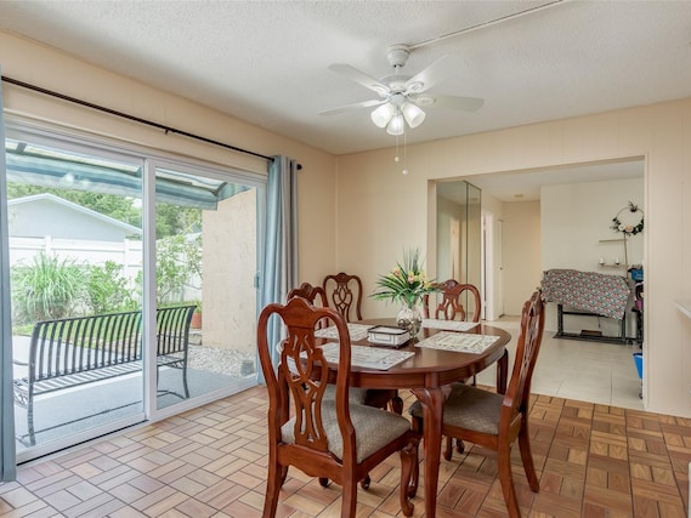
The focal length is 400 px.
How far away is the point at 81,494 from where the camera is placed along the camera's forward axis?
2082mm

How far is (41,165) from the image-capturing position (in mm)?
2471

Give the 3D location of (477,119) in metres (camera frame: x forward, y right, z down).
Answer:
(3.52, 1.16, -1.22)

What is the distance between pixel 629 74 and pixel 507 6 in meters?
1.32

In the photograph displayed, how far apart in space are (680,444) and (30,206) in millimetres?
4350

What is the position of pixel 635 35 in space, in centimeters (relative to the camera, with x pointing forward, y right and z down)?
(220, 159, -123)

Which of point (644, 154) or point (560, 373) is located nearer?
point (644, 154)

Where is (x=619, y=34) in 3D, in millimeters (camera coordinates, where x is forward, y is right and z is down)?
(2188, 1497, -1225)

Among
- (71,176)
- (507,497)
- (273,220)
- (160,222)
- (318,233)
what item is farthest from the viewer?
(318,233)

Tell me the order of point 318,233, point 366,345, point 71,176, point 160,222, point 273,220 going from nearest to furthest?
1. point 366,345
2. point 71,176
3. point 160,222
4. point 273,220
5. point 318,233

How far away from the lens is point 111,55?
245 centimetres

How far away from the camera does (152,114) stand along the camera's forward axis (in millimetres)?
2918

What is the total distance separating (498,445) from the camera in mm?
1816

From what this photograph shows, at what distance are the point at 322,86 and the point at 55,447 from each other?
9.66 feet

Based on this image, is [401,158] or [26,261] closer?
[26,261]

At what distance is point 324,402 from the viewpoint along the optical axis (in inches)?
79.6

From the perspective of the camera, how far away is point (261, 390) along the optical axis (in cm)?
374

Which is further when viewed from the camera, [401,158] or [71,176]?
[401,158]

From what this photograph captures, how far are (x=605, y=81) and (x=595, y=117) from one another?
0.68 meters

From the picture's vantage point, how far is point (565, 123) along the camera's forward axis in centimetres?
350

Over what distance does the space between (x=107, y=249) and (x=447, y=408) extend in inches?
96.8

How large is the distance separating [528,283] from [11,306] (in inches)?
310

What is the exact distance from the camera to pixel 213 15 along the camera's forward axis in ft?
6.67
